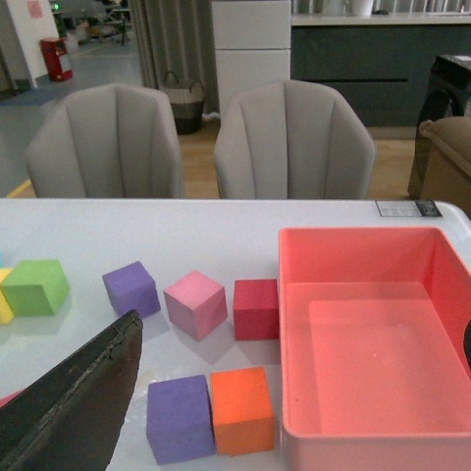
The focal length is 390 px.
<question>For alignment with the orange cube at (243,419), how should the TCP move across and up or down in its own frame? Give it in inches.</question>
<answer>Left: 1.4 in, down: 10.8 in</answer>
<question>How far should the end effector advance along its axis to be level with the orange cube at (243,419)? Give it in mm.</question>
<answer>167 mm</answer>
